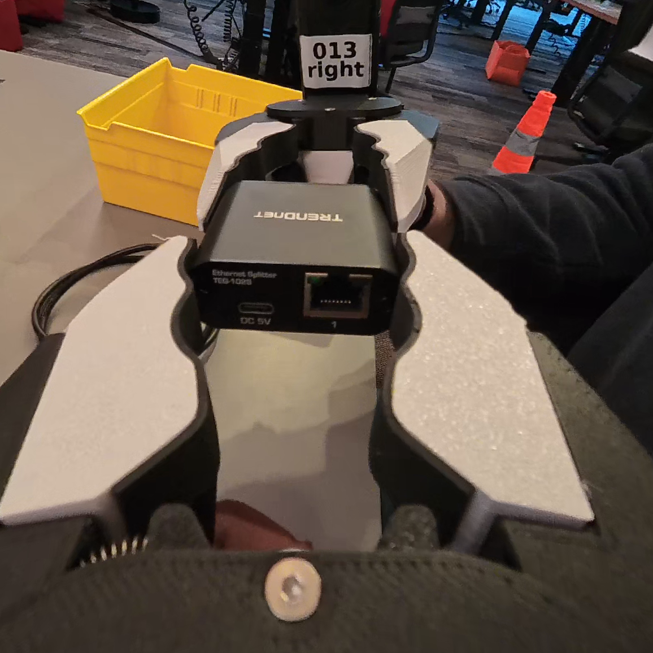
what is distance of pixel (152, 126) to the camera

About 0.540 m from the camera.

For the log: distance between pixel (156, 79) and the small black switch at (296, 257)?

approx 0.547 m

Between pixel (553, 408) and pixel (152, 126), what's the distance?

roughly 0.593 m

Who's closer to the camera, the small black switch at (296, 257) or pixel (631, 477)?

That's pixel (631, 477).

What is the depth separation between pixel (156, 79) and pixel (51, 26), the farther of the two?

By about 2.150 m.

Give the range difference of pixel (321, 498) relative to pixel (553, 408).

0.238 m farther.

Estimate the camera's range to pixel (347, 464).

Its depth is about 0.337 m.

